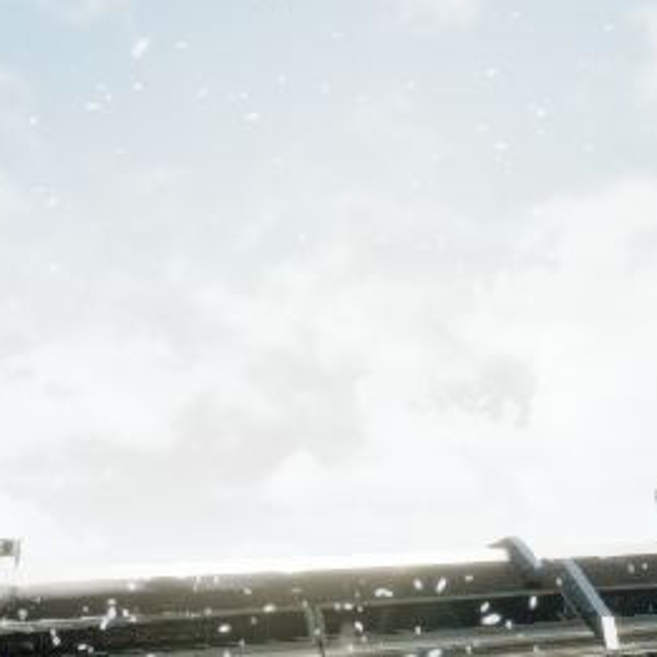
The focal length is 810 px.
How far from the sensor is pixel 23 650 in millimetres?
13727

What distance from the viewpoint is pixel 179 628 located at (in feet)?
45.9

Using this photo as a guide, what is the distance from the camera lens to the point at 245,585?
38.7 ft

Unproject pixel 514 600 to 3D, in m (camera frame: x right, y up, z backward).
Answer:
(2.87, -4.13, -11.77)

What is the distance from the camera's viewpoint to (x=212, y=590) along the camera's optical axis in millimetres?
11624

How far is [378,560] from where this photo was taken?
1273 cm

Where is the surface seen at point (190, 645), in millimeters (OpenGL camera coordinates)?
(-2234, -5601, -14645)

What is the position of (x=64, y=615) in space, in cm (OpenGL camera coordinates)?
(-320, -369, -1091)

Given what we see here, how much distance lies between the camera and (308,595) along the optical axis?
1158 cm

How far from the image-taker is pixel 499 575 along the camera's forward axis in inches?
487

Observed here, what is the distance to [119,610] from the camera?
36.3 feet

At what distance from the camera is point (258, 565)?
12410 millimetres
